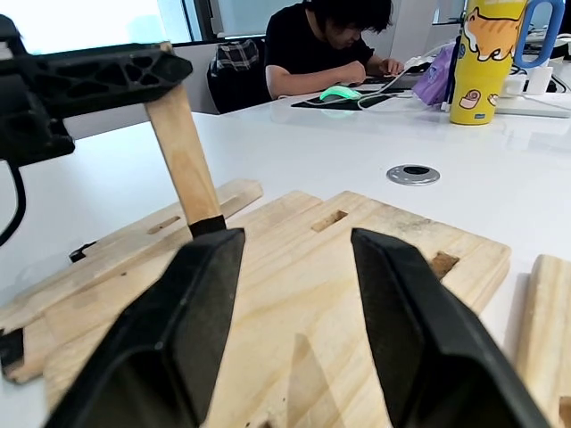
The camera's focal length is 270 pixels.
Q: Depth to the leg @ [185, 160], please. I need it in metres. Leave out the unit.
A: 0.179
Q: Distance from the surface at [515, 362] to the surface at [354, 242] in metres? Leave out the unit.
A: 0.113
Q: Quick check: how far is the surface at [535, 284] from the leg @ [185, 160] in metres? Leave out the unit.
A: 0.224
